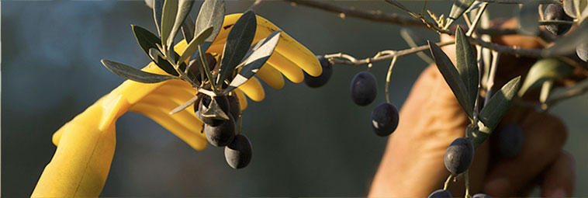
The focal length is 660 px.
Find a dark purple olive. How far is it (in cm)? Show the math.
Position in the image: (459, 155)
Opposite edges: (452, 172), (466, 139)
Apparent size = √((466 − 452)² + (172 − 139)²) = 36 px
Real size ≈ 2.0 cm
Distance = focal length × real size ÷ apparent size = 660 × 2.0 ÷ 36 = 36.7 cm
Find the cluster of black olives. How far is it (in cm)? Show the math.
Position in the image: (224, 126)
Opposite edges: (205, 53), (241, 167)
Apparent size = √((241 − 205)² + (167 − 53)²) = 120 px
Real size ≈ 7.0 cm
Distance = focal length × real size ÷ apparent size = 660 × 7.0 ÷ 120 = 38.5 cm
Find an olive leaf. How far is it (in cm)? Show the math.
Position in the image: (467, 65)
Opposite edges: (459, 27), (473, 107)
Apparent size = √((473 − 459)² + (107 − 27)²) = 81 px
Real size ≈ 4.4 cm
Distance = focal length × real size ÷ apparent size = 660 × 4.4 ÷ 81 = 35.9 cm
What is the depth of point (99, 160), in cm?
43.7
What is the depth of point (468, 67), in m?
0.355
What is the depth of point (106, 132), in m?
0.447
